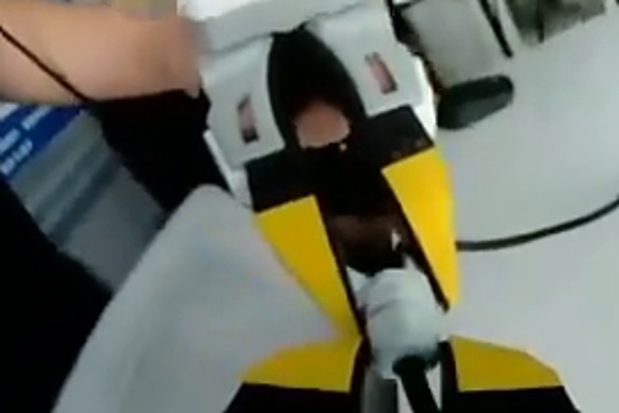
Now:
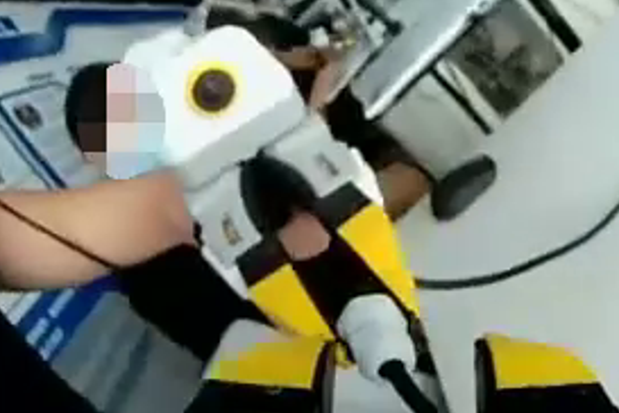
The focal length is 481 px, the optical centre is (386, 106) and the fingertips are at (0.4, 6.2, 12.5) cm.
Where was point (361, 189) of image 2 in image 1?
[420, 120]
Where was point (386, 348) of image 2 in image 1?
[408, 340]
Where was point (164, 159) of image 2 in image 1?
[186, 12]
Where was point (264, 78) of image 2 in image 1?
out of view
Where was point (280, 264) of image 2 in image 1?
[302, 192]
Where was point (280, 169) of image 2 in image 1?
[321, 55]
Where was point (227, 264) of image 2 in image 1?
[232, 160]
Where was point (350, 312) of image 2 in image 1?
[379, 288]
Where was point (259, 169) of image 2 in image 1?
[295, 47]
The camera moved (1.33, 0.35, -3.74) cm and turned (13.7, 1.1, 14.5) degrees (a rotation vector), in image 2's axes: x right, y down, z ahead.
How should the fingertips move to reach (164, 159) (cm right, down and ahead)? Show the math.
Same point in image 1: (186, 12)
Lens distortion: too large to triangulate
Depth by eye ≈ 21.8 cm
Right of the camera ≈ -11.0 cm
Down from the camera ≈ 2.6 cm
From the fingertips = (right, down, depth) - fingertips = (-11.0, 2.6, 21.8) - (0.4, 6.2, 12.5) = (-11.4, -3.6, 9.3) cm
Between the fingers? no
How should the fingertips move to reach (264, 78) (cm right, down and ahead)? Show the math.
Same point in image 1: out of view, so can't triangulate
Depth by eye ≈ 23.0 cm
Right of the camera ≈ -6.0 cm
Down from the camera ≈ -1.4 cm
From the fingertips = (right, down, depth) - fingertips = (-6.0, -1.4, 23.0) - (0.4, 6.2, 12.5) = (-6.4, -7.6, 10.5) cm
Between the fingers? no
